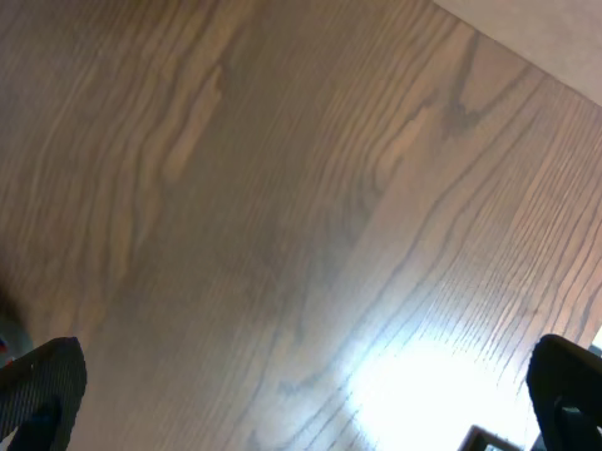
1. Find the depth of point 422,45. Answer in centimeters. Answer in a sentence.
Point 422,45 appears at a camera distance of 39.1 centimeters.
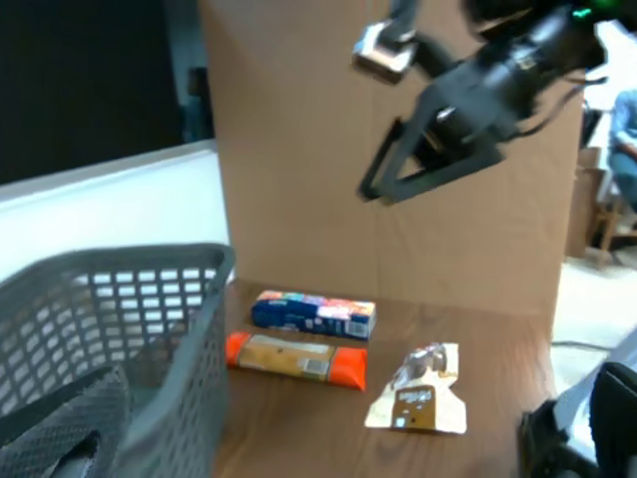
2. Find the depth of the brown cardboard wall at 385,252. Answer in centimeters. Answer in a sentence.
The brown cardboard wall at 385,252 appears at a camera distance of 103.9 centimeters.
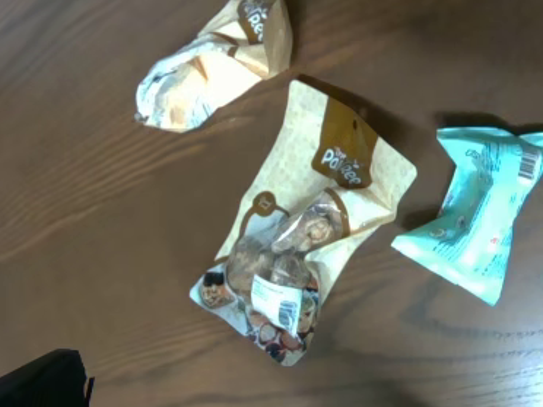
3. Find the depth of the mint-green packet at 480,210. Answer in centimeters. Answer in a sentence.
The mint-green packet at 480,210 appears at a camera distance of 30.7 centimeters.
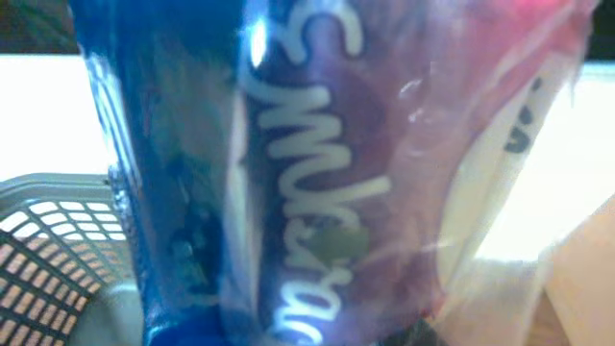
4. Find the depth of point 43,293. Answer in centimeters. Answer in a sentence.
Point 43,293 appears at a camera distance of 44.2 centimeters.
